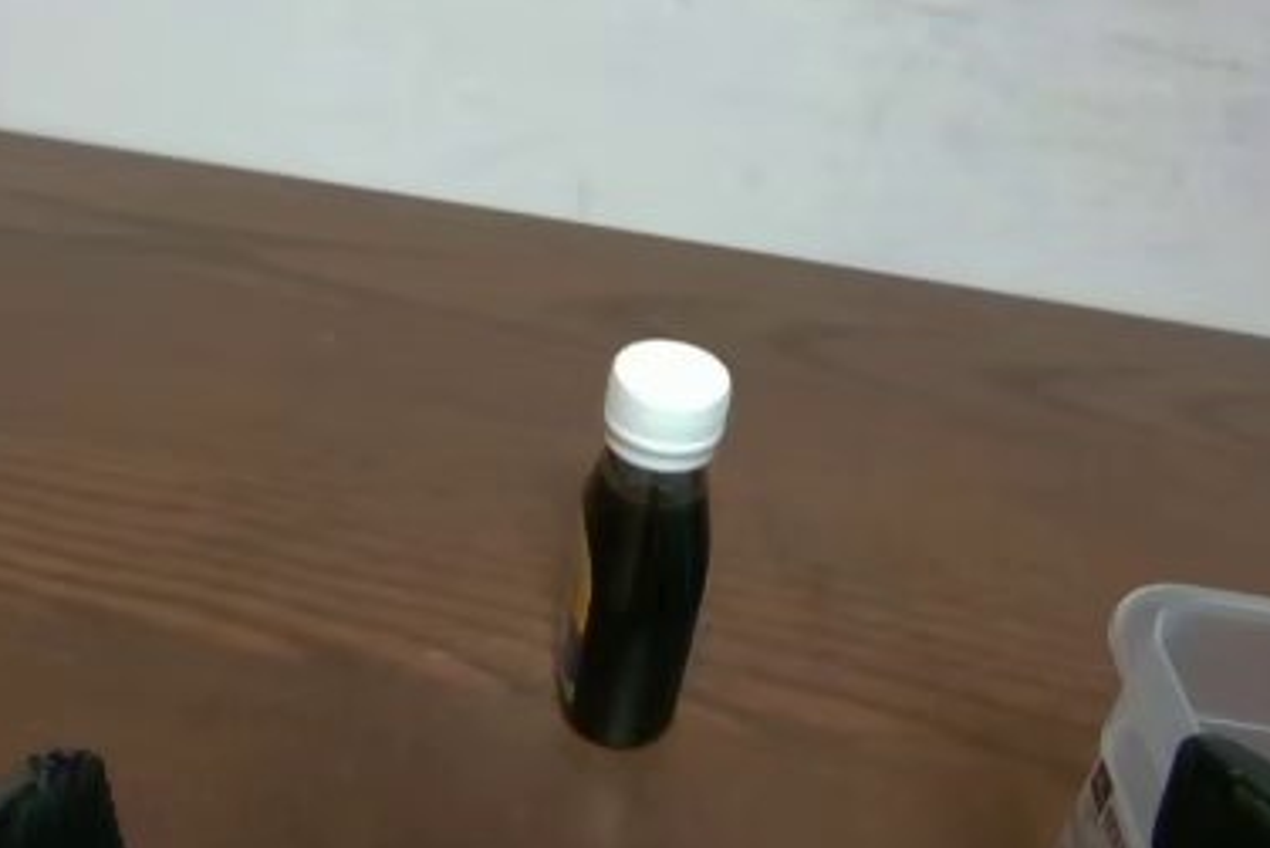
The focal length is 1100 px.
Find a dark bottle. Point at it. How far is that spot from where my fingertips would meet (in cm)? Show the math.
Where the fingertips would meet: pixel (603, 800), depth ≈ 9.5 cm
Dark bottle: pixel (667, 393), depth ≈ 25.9 cm
Forward = object depth − fingertip depth = 25.9 − 9.5 = 16.4 cm
Right of the fingertips ≈ 1.3 cm
Down from the fingertips ≈ -3.8 cm
Distance = √(forward² + right² + down²) = √(16.4² + 1.3² + (-3.8)²) = 16.9 cm
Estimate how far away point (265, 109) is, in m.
0.608
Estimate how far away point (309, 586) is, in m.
0.349
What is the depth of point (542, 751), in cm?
30.6
